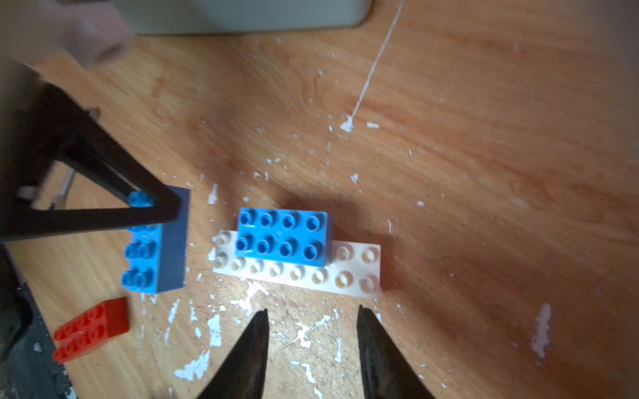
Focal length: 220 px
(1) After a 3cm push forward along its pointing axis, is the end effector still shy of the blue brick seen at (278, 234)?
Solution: Yes.
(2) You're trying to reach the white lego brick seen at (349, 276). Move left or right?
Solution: right
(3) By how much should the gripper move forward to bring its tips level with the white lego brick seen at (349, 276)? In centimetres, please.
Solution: 4.9
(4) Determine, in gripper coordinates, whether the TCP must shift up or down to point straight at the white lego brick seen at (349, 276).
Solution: down
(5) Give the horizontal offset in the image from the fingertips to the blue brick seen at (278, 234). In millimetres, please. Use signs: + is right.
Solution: -25
